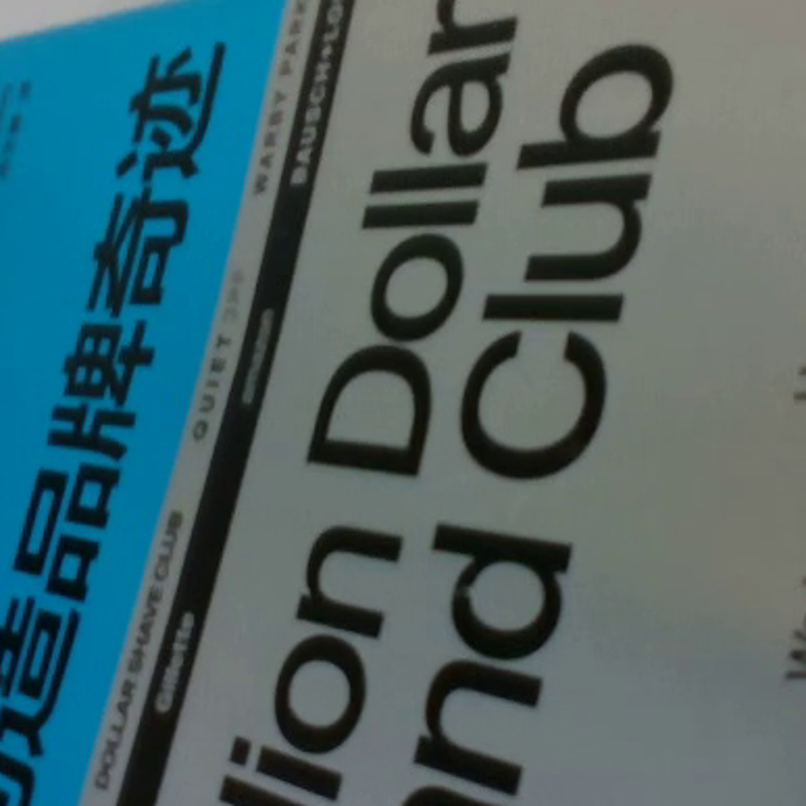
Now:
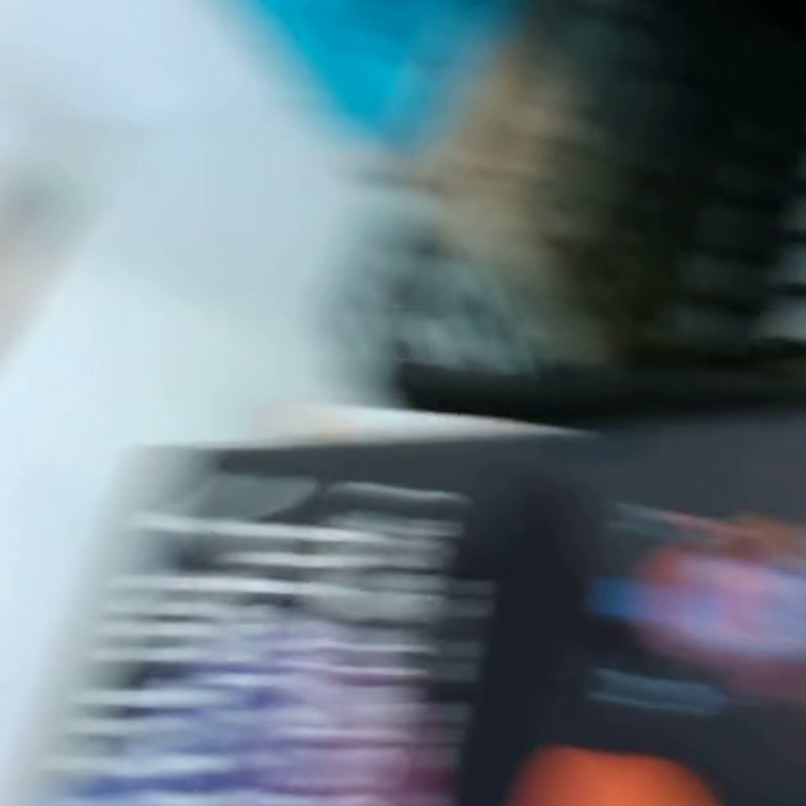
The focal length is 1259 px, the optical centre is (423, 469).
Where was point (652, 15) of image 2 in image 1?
out of view
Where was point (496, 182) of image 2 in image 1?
out of view
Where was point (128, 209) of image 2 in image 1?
out of view
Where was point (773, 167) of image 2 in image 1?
out of view
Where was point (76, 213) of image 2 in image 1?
out of view
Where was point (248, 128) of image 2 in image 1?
out of view
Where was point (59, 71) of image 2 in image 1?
out of view
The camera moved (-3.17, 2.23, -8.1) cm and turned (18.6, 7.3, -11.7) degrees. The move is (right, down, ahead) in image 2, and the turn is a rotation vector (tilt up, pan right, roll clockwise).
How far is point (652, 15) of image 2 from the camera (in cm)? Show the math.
Match in image 1: out of view, so can't triangulate
Depth ≈ 41.5 cm
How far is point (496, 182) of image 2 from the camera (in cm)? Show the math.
Match in image 1: out of view, so can't triangulate
Depth ≈ 38.2 cm
